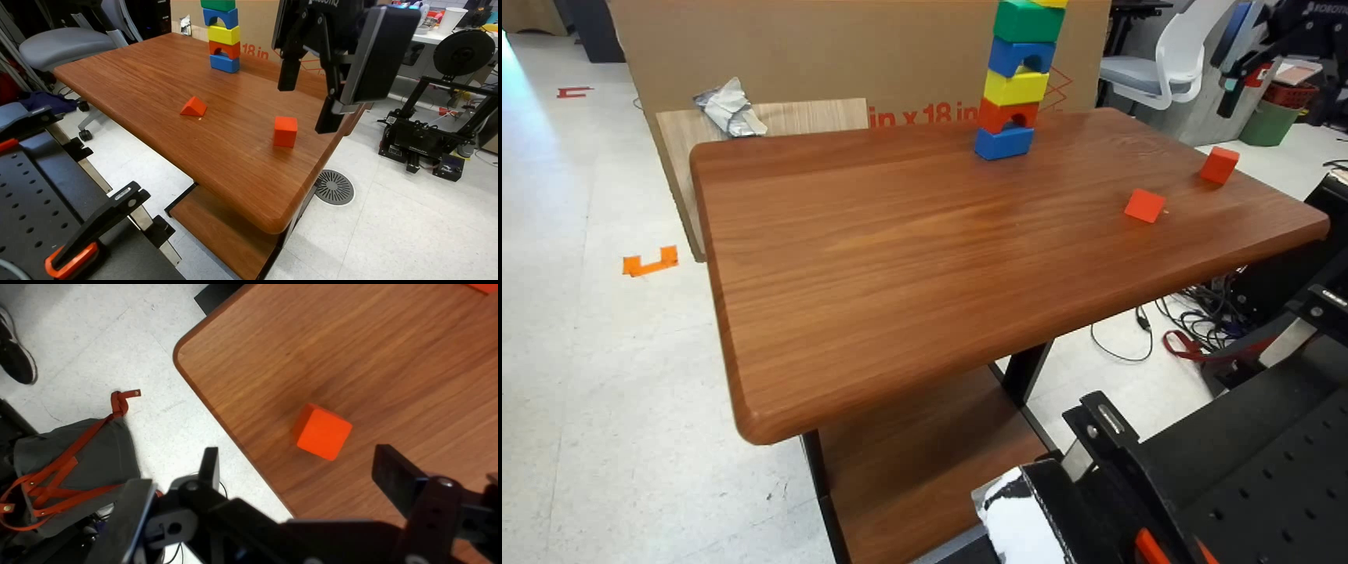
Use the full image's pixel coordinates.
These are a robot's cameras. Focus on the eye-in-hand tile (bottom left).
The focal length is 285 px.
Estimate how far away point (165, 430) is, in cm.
100.4
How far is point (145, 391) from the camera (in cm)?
96.9
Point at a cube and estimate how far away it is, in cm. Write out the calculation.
Location: (325, 435)
Endpoints: (310, 453), (330, 412)
Size in pixels = √((330 − 310)² + (453 − 412)²) = 46 px
Actual size ≈ 3.1 cm
Depth = focal length × actual size / size in pixels = 285 × 3.1 / 46 = 19.2 cm
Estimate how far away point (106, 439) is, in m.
0.916
